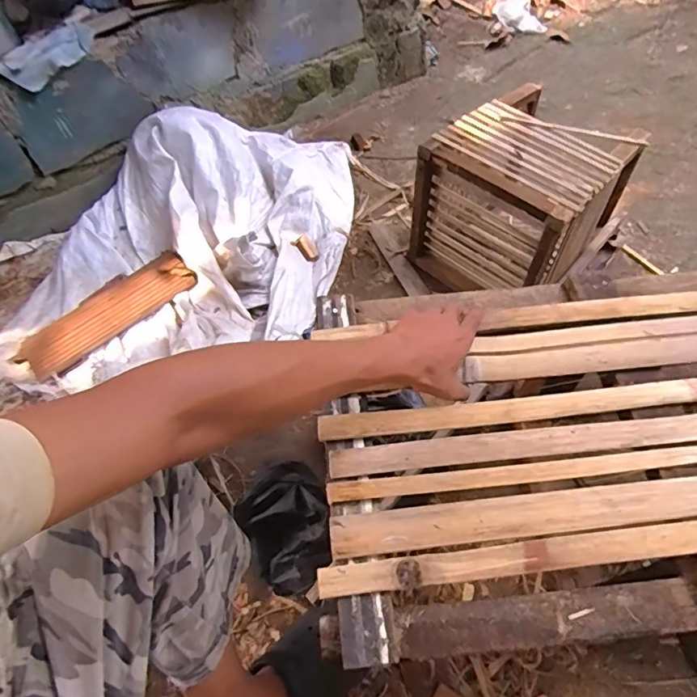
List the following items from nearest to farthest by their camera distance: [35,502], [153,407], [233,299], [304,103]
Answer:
[35,502], [153,407], [233,299], [304,103]

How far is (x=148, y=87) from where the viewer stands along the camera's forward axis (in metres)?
1.249

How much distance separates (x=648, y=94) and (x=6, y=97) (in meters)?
1.655

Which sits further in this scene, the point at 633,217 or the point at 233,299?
the point at 633,217

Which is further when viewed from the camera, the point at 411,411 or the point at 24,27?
the point at 24,27

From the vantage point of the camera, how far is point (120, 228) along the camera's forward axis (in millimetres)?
1190

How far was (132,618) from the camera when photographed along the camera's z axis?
1.486ft

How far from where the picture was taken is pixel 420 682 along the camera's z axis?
72.1cm

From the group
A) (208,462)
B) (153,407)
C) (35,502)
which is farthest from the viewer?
(208,462)

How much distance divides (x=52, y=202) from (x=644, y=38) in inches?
74.94

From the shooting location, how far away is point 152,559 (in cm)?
46.8

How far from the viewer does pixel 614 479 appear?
1.630 ft

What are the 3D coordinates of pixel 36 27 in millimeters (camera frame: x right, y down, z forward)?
(-732, -755, 1165)

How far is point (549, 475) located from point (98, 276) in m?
1.064

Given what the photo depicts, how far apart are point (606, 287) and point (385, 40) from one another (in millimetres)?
1219

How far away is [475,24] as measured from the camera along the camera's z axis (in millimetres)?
1823

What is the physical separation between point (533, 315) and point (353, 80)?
3.963ft

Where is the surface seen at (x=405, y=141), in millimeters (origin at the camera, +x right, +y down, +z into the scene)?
(164, -595, 1424)

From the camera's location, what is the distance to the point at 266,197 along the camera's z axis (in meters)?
1.206

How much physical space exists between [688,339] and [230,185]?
931 millimetres

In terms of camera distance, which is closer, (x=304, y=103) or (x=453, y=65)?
(x=304, y=103)

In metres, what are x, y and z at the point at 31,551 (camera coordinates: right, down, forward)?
(-0.272, 0.174, 0.425)

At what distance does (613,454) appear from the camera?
0.512 meters
